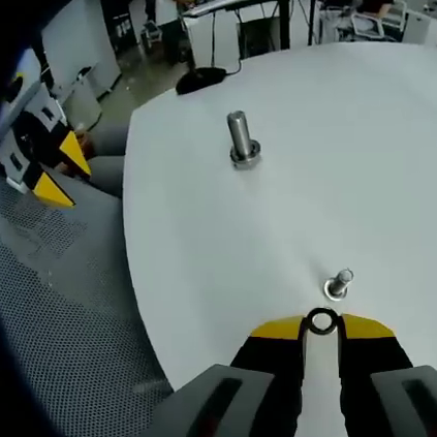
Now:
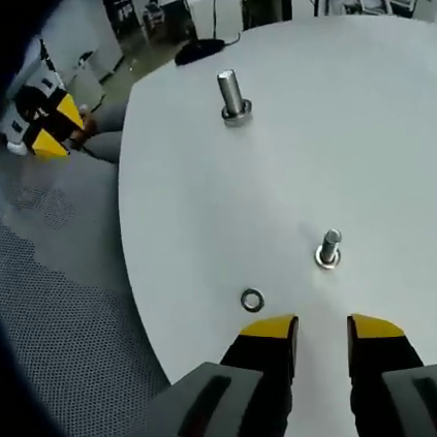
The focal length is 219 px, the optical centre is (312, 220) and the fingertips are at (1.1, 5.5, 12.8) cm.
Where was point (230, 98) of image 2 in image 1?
[240, 140]
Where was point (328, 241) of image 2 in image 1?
[340, 280]
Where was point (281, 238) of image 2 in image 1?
[291, 275]
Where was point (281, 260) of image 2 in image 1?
[292, 295]
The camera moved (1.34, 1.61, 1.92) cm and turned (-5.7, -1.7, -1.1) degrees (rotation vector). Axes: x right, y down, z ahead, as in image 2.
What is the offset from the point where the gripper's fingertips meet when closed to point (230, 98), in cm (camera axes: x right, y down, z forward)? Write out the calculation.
Match in image 1: (240, 140)
Lens distortion: too large to triangulate
Depth ≈ 19.4 cm
Right of the camera ≈ -8.7 cm
Down from the camera ≈ -12.9 cm
Offset = (right, down, depth) - fingertips = (-8.7, -12.9, 19.4) - (1.1, 5.5, 12.8) = (-9.8, -18.4, 6.6) cm
If I closed now, would that point be between the fingertips? no
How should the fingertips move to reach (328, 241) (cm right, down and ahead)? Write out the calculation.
Match in image 1: (340, 280)
Lens distortion: too large to triangulate
Depth ≈ 13.7 cm
Right of the camera = (x - centre x) · depth / focal length = (328 - 312) · 13.7 / 219 = 1.0 cm
Down from the camera = (y - centre y) · depth / focal length = (241 - 220) · 13.7 / 219 = 1.3 cm
Offset = (right, down, depth) - fingertips = (1.0, 1.3, 13.7) - (1.1, 5.5, 12.8) = (-0.1, -4.2, 0.9) cm
If I closed now, would that point be between the fingertips? no
